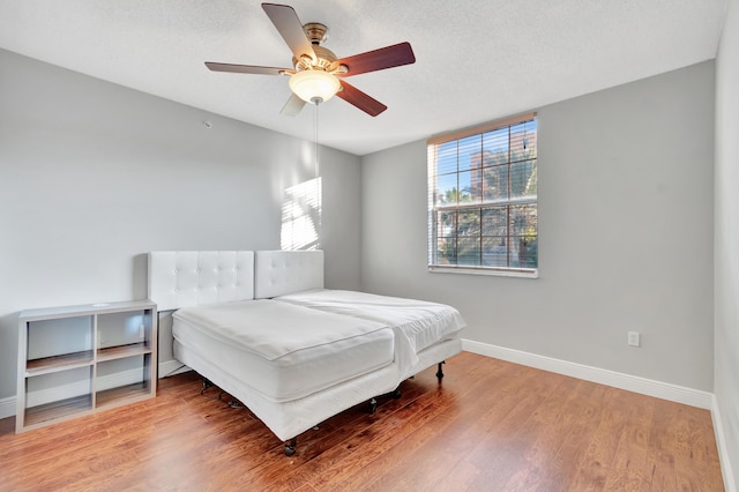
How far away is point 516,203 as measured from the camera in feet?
11.0

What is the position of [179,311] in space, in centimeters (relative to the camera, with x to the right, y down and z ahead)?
(-163, 56, 286)

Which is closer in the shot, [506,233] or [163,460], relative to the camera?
[163,460]

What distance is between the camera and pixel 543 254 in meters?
3.18

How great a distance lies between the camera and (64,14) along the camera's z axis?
76.0 inches

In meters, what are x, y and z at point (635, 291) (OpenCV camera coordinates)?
(2.15, 0.37, 2.70)

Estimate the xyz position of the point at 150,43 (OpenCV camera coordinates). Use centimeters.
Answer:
(-143, -133, 219)

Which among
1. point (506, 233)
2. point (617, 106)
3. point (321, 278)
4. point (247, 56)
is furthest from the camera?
point (321, 278)

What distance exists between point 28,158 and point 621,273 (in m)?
4.61

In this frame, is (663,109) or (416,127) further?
(416,127)

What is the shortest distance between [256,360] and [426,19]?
218 cm

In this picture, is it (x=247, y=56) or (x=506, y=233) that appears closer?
(x=247, y=56)

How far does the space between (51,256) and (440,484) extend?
3.01m

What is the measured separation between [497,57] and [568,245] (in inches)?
68.8

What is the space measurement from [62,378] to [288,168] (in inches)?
109

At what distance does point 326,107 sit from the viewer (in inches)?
127

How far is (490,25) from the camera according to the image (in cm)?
200

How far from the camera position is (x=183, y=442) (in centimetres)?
198

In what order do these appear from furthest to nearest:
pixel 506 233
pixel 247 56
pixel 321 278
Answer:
1. pixel 321 278
2. pixel 506 233
3. pixel 247 56

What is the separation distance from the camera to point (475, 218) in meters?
3.69

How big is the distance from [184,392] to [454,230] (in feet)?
10.1

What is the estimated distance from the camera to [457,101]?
305 centimetres

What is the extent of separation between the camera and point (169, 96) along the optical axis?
2.96 metres
